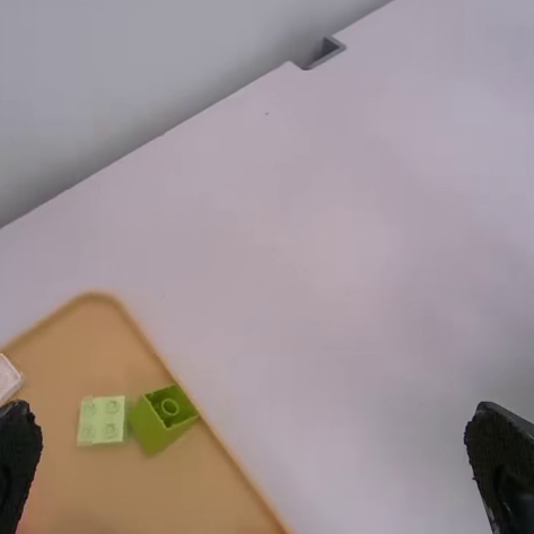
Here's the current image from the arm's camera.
Question: please estimate depth for the darker green block seen at (164,417)
(Unit: millimetres)
Answer: ~306 mm

Question: Is the darker green block seen at (164,417) on the gripper's right or left side?
Answer: left

Question: How far does the hand need to go straight ahead to be even with the pale green block seen at (103,421)? (Unit: millimetres)
Answer: ~162 mm

Question: Is the pale green block seen at (103,421) positioned to the left or right of the gripper in this frame?
Answer: left

